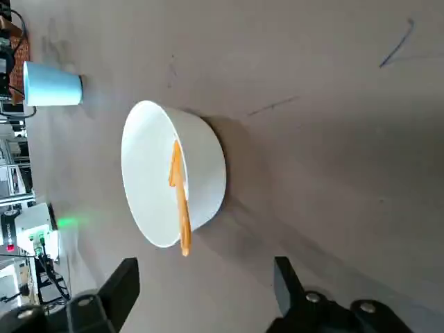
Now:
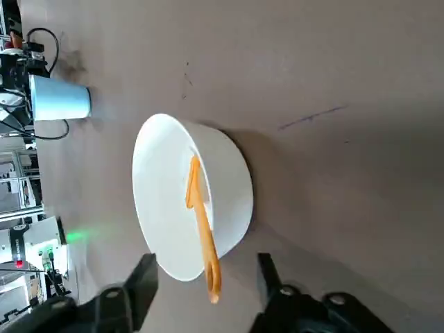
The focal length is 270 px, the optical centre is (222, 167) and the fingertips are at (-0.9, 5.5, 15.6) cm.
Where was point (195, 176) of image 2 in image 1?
[177, 159]
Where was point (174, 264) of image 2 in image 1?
[157, 235]
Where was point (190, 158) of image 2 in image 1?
[173, 142]
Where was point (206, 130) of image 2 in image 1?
[186, 116]
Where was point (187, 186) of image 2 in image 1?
[170, 168]
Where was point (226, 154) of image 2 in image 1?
[204, 138]
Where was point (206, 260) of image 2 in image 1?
[181, 225]
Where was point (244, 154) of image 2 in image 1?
[220, 138]
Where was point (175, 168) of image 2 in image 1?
[160, 152]
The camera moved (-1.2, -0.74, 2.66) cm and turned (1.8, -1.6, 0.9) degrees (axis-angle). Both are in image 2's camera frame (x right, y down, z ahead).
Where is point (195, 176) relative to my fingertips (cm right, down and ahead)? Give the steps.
Same point in image 1: (177, 159)
Lens distortion: small, but the point shifts too little to triangulate reliably
Depth by eye ≈ 20.5 cm
Right of the camera = (x - centre x) × depth / focal length = (195 - 222) × 20.5 / 270 = -2.0 cm
Down from the camera = (y - centre y) × depth / focal length = (176 - 167) × 20.5 / 270 = 0.7 cm
From the fingertips = (right, down, depth) - fingertips = (-2.0, 0.7, 20.5) - (-0.9, 5.5, 15.6) = (-1.1, -4.8, 4.9) cm
Between the fingers? no
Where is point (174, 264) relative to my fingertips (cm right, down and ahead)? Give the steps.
Same point in image 1: (157, 235)
Lens distortion: small
Corrected for the turn = (157, 235) rotated by (-1.8, 1.6, -0.9) degrees = (166, 245)
Shift in y = 245 - 264 = -19 px
Pixels from centre = 245 - 167 = 78 px
Depth = (focal length × move down - pixels from centre × move ahead) / shift = (270 × (-0.74) - 78 × 2.66) / (-19) = (-199.8 - 207.48) / (-19) = -407.28 / (-19) = 21.4 cm
Right of the camera = (x - centre x) × depth / focal length = (174 - 222) × 21.4 / 270 = -3.8 cm
Down from the camera = (y - centre y) × depth / focal length = (264 - 167) × 21.4 / 270 = 7.7 cm
From the fingertips = (right, down, depth) - fingertips = (-3.8, 7.7, 21.4) - (-0.9, 5.5, 15.6) = (-2.9, 2.2, 5.8) cm
Between the fingers? no
